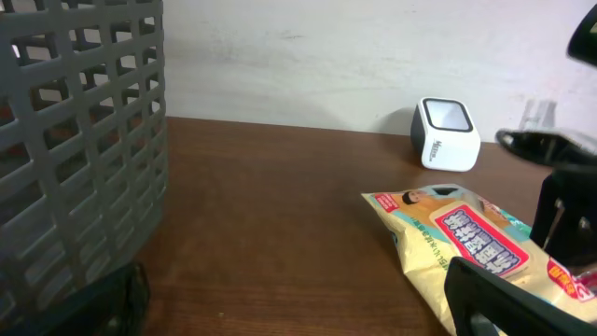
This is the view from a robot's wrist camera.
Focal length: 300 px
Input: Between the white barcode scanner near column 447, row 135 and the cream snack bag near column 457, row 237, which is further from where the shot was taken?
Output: white barcode scanner
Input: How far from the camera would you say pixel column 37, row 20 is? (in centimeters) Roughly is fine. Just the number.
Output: 14
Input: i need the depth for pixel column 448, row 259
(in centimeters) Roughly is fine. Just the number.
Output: 29
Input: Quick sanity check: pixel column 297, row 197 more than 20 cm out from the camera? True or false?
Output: true
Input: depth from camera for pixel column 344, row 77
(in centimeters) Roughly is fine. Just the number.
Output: 58
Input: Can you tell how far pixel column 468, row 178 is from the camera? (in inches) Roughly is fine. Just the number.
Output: 19
